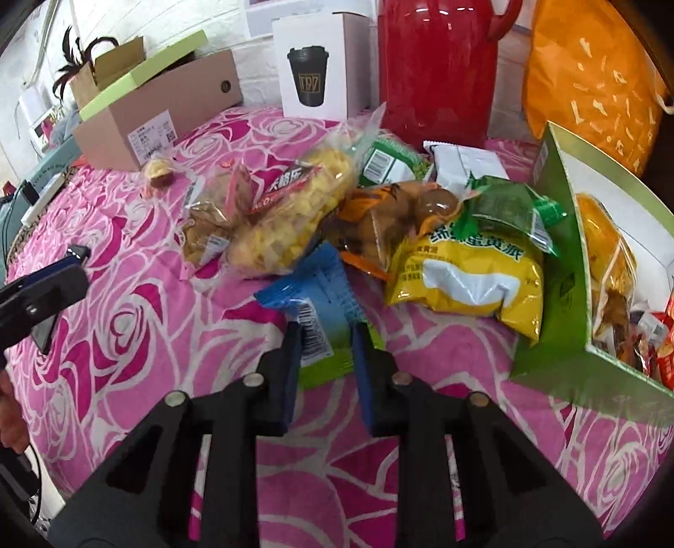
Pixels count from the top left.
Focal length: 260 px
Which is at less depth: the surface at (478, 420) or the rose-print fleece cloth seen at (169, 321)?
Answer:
surface at (478, 420)
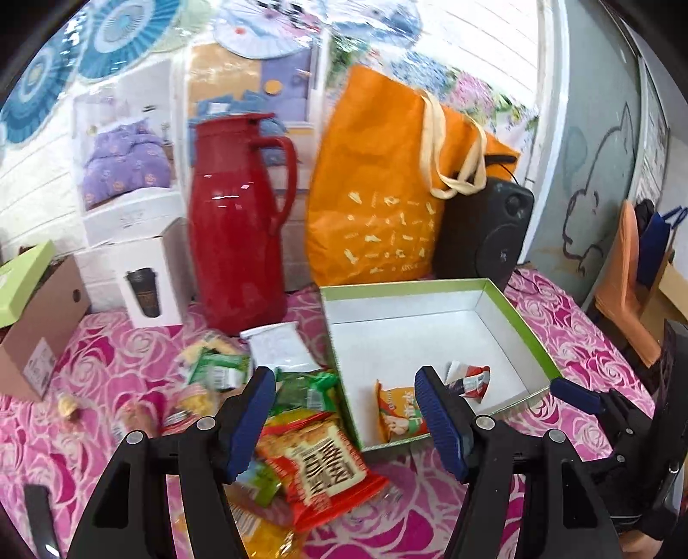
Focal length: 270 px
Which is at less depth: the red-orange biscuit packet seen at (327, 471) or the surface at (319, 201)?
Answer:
red-orange biscuit packet seen at (327, 471)
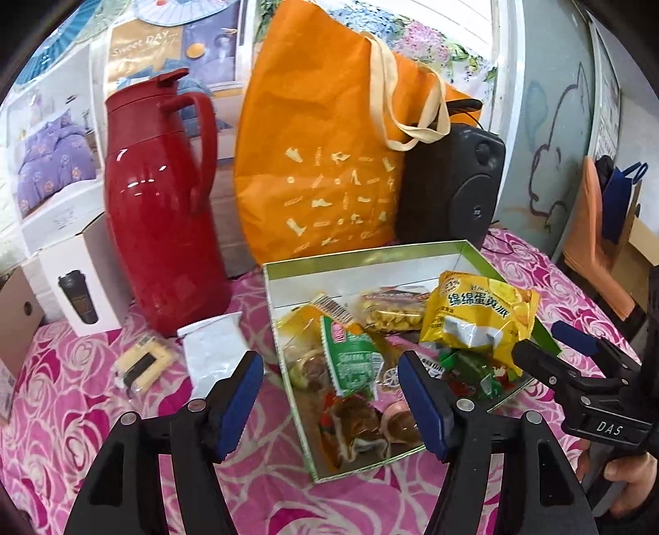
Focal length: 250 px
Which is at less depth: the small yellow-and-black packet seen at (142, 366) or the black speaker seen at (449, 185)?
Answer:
small yellow-and-black packet
